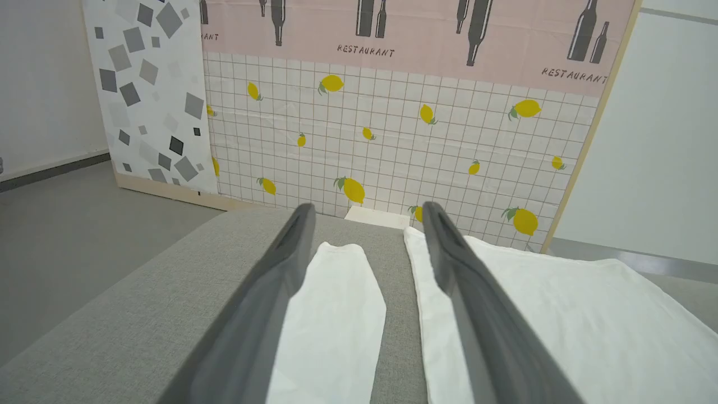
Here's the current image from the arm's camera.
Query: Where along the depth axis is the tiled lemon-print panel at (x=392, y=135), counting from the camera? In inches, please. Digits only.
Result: 36.3
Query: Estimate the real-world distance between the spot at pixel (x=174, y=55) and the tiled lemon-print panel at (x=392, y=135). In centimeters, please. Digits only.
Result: 83.5
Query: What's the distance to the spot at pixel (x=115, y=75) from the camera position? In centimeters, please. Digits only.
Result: 105.5
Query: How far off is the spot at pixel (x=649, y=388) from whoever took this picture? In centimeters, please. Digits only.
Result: 23.1
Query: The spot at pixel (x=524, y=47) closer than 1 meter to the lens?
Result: yes
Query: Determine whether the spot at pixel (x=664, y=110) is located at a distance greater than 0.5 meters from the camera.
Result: yes
